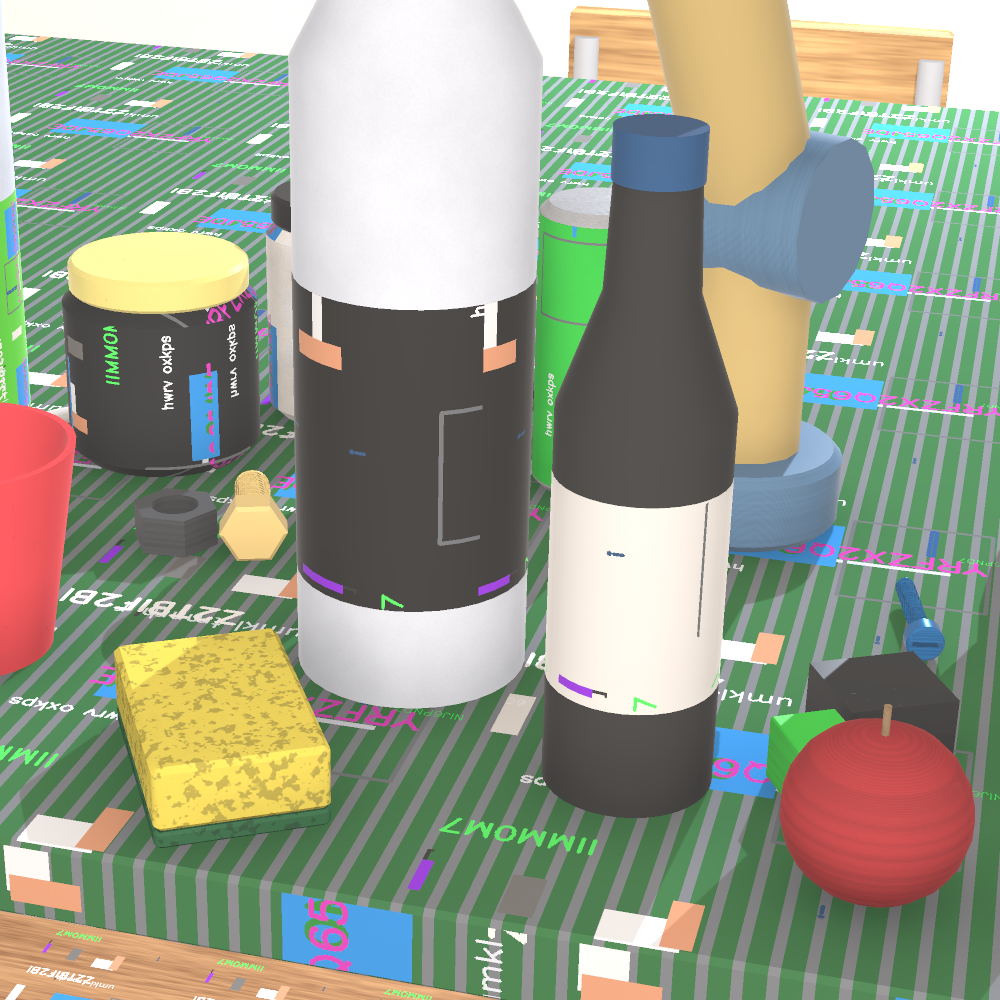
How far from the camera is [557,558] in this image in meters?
0.699

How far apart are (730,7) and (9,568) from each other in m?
0.341

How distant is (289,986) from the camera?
2103 mm

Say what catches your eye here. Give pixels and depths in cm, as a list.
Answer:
- sponge (221, 738): 70.1 cm

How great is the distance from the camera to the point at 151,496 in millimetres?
914

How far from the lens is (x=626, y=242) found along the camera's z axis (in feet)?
2.152

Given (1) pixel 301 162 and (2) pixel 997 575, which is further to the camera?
(2) pixel 997 575

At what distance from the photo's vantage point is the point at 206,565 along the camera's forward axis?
0.892m

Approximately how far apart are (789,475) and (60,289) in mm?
508

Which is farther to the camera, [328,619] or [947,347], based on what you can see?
[947,347]

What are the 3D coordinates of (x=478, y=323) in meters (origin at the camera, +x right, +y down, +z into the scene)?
(-0.007, -0.061, 0.730)

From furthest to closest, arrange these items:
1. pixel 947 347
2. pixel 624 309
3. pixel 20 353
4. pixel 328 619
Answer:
pixel 947 347 → pixel 20 353 → pixel 328 619 → pixel 624 309

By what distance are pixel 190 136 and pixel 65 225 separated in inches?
9.50

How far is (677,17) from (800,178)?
0.291 feet

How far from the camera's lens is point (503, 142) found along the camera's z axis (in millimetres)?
711

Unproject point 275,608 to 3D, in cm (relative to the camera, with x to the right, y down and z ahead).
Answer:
(-9.1, 4.4, 85.7)

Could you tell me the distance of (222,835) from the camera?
0.698m

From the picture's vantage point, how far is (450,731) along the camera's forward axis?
769 mm
